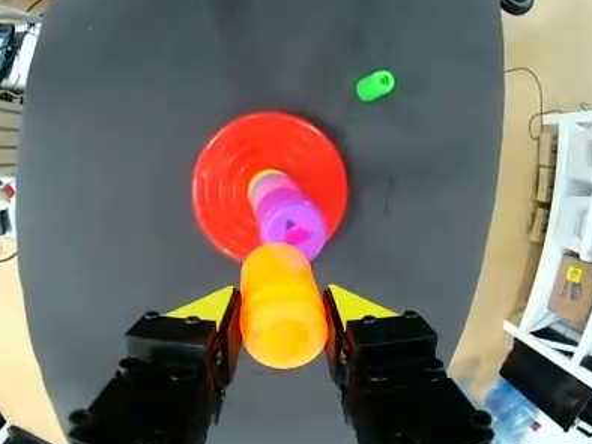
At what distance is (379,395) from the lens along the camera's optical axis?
70 mm

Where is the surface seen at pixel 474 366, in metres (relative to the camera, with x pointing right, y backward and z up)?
(0.974, -1.439, -0.845)

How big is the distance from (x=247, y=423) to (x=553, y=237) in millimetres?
1528

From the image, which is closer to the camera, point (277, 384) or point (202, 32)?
point (202, 32)

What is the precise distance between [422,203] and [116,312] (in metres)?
0.423

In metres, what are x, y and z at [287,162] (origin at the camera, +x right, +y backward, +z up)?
(-0.009, -0.327, 0.062)

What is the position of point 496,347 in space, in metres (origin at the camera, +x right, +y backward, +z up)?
(1.113, -1.435, -0.752)

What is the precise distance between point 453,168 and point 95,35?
494 millimetres

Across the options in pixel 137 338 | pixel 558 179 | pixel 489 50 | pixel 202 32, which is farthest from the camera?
pixel 558 179

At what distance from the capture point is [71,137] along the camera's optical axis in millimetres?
310

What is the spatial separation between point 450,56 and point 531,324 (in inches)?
63.00

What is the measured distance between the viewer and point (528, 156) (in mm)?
1210

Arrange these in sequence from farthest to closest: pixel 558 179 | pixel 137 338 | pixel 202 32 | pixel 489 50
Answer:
pixel 558 179, pixel 489 50, pixel 202 32, pixel 137 338

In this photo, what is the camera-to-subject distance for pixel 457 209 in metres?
0.391

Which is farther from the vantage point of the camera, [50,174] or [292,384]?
[292,384]

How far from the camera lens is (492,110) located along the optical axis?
36.9 cm

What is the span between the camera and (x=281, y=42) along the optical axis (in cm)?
32.1

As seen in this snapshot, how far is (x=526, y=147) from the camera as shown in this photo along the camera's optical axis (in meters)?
1.200

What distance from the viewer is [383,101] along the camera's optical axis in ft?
1.146

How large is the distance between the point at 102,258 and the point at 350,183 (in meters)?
0.320

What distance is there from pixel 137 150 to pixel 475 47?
470 millimetres

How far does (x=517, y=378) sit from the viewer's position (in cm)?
137.2

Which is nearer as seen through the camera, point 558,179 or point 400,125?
point 400,125
